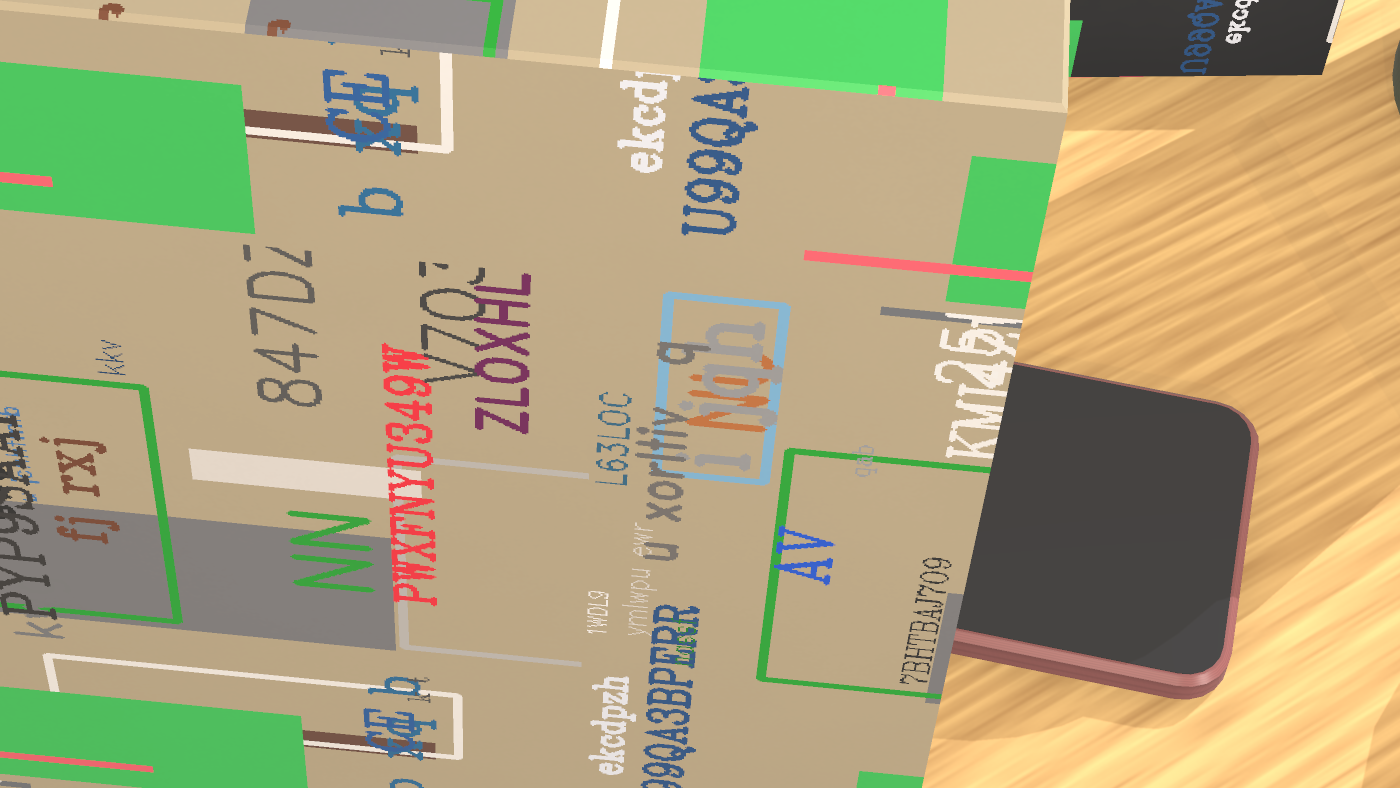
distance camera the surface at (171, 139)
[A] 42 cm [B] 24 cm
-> A
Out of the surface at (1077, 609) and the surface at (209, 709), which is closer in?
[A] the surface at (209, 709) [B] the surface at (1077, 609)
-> A
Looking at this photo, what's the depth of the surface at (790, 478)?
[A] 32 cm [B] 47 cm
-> B
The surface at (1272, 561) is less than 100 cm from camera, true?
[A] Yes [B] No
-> A
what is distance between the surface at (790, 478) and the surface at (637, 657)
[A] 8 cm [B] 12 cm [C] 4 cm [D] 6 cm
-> D
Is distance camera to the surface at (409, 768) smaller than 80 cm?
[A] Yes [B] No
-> A
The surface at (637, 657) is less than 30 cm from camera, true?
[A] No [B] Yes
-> A
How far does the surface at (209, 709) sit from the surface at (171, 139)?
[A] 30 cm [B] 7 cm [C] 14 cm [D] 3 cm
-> C
